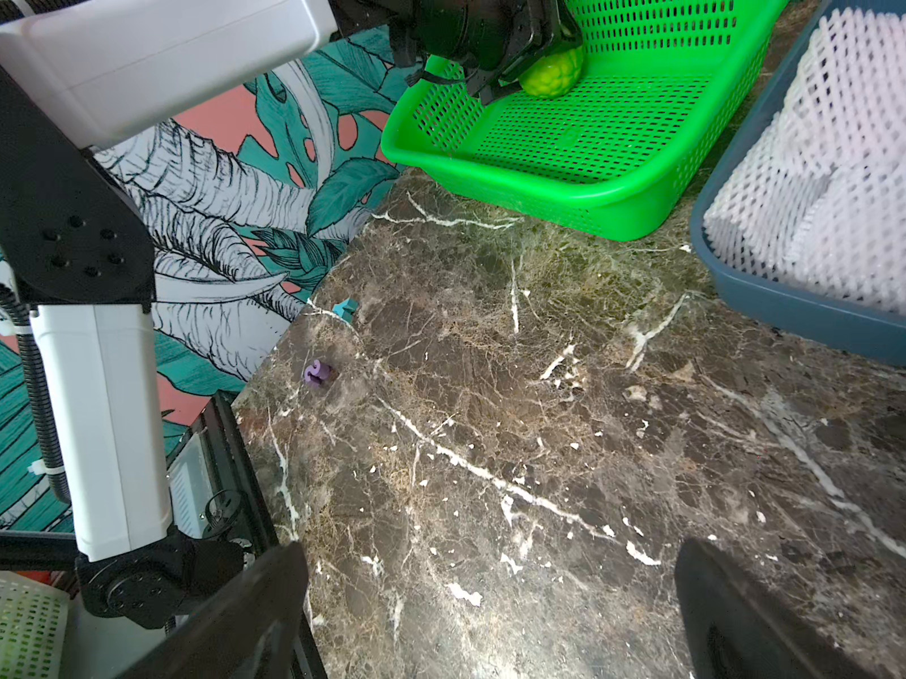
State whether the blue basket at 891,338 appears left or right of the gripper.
right
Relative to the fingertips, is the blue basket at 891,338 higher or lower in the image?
higher
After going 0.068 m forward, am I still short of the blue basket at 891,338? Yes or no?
yes
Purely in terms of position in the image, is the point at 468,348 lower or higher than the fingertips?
higher
